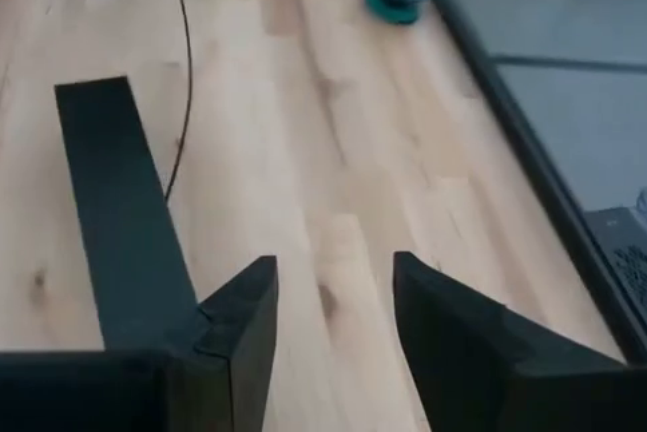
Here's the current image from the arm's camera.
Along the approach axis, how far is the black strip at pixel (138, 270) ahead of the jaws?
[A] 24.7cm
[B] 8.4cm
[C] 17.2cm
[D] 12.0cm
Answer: D
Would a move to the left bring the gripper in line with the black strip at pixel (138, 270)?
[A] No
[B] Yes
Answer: B
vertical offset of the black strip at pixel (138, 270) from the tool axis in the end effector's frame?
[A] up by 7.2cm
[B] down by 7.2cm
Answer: B
